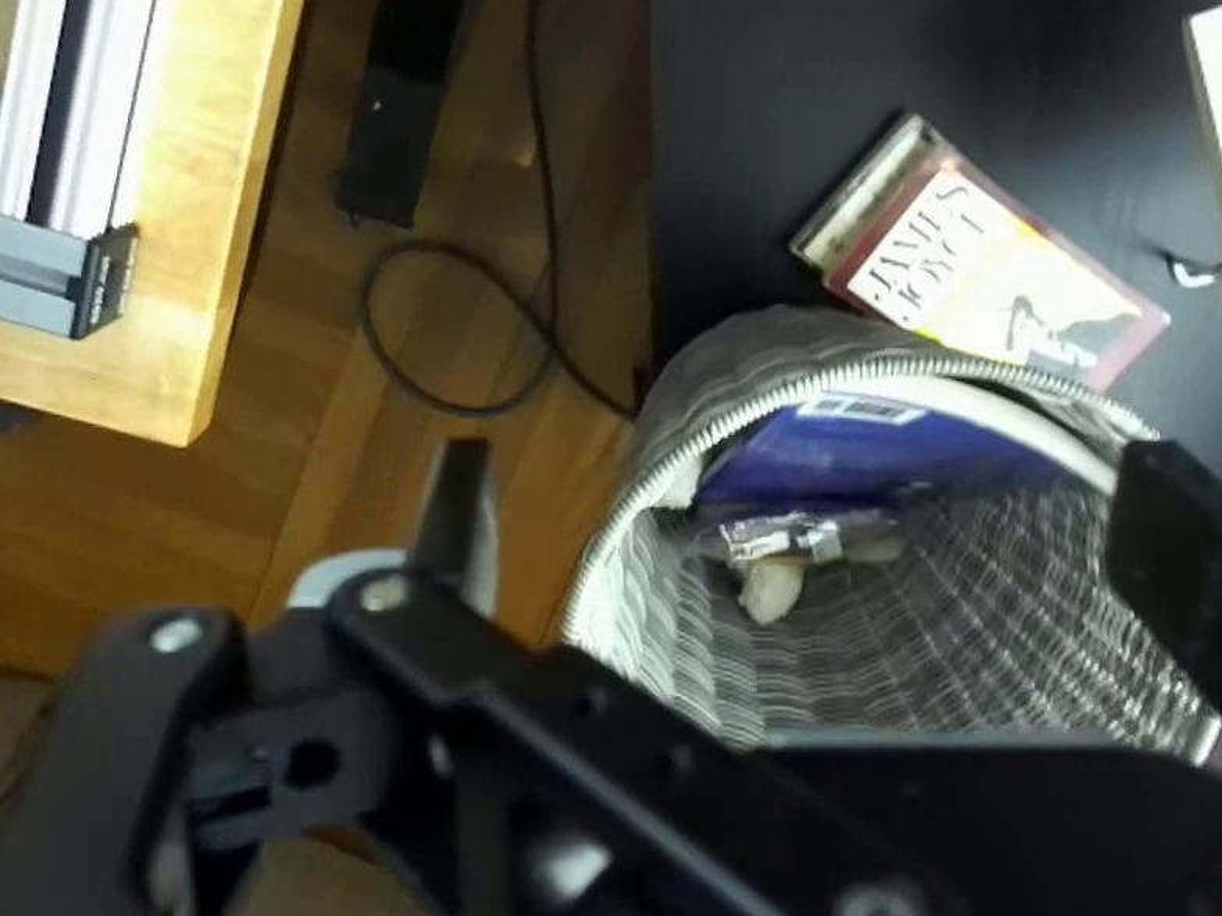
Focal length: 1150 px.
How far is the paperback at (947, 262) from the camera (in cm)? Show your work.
Real size: about 19.3 cm
Edges: (845, 180), (1104, 388)
Size in pixels = sqrt((1104 - 845)^2 + (388 - 180)^2) = 332 px
Distance = focal length * real size / size in pixels = 1150 * 19.3 / 332 = 66.9 cm
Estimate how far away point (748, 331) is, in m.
0.648
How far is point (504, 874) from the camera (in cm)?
10.0
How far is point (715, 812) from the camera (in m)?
0.079
